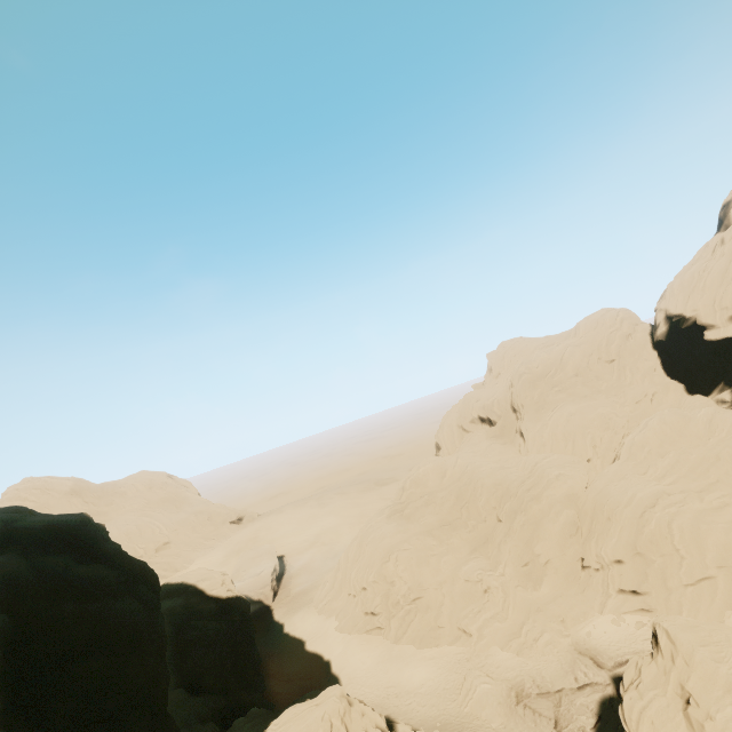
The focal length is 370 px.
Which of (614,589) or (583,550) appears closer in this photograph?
(614,589)

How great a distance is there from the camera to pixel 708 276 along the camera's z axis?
145 feet

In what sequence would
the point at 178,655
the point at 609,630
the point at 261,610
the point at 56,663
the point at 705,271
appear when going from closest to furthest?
the point at 56,663 < the point at 609,630 < the point at 178,655 < the point at 705,271 < the point at 261,610

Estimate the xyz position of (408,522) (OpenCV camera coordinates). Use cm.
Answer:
(536, 1952, 4575)

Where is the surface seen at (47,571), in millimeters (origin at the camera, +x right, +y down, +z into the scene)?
(-21418, 13804, 24609)

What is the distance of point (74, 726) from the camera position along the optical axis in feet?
65.1

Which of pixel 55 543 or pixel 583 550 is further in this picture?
pixel 583 550

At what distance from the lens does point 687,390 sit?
49.1 meters

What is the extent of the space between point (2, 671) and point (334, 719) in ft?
60.1

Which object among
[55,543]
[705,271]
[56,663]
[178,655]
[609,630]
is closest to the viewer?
[56,663]

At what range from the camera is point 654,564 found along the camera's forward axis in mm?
33250

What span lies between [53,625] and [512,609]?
124ft

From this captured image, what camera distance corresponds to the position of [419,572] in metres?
40.7

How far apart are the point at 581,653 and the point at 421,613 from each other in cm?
1523

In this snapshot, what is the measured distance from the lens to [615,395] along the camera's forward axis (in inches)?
2032

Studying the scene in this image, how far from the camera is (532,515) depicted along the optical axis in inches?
1567

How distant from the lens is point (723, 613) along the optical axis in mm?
30594

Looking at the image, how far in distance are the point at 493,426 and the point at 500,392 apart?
588cm

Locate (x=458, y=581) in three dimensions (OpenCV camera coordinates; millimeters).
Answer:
(10031, 23489, 39875)

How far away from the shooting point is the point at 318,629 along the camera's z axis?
45.1 metres

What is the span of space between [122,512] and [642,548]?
283 ft

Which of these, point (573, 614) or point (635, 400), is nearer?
point (573, 614)

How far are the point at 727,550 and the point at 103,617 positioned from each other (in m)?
48.7
